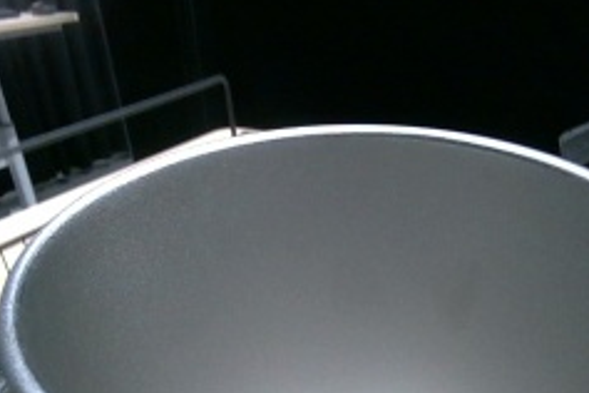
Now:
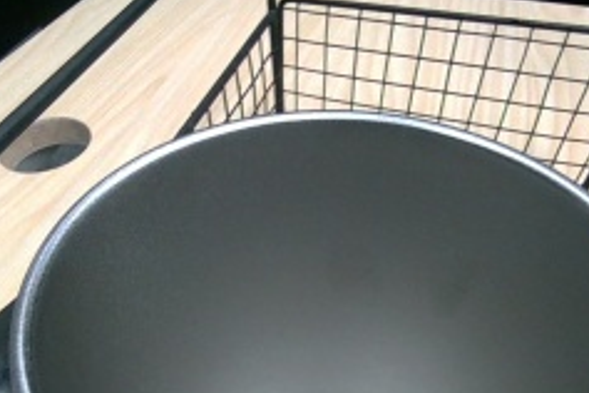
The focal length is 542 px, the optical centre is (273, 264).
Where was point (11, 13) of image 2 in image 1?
hidden
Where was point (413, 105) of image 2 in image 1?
hidden
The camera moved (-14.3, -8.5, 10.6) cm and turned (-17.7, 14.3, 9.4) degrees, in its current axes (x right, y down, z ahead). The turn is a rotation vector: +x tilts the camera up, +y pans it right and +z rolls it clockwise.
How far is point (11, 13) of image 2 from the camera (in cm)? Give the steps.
Match in image 1: hidden, so can't triangulate
Depth by eye ≈ 132.9 cm
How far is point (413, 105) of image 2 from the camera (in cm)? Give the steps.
Match in image 1: hidden, so can't triangulate
Depth by eye ≈ 30.9 cm
